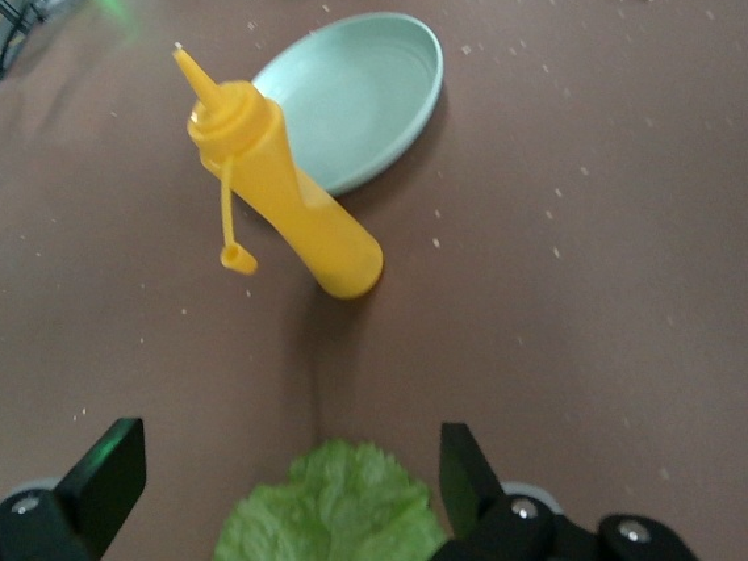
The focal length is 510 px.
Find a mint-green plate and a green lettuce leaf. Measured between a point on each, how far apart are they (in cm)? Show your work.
Mint-green plate: pixel (362, 95), depth ≈ 42.5 cm
Green lettuce leaf: pixel (334, 515), depth ≈ 25.3 cm
Gap across the image ≈ 26.3 cm
Depth gap = 42.5 - 25.3 = 17.2 cm
Total distance = sqrt(gap across the image^2 + depth gap^2) = sqrt(26.3^2 + 17.2^2) = 31.4 cm
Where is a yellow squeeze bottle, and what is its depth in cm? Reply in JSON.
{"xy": [287, 200], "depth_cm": 26.6}
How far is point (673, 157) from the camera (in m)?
0.28
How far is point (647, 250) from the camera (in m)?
0.26
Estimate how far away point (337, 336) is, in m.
0.32
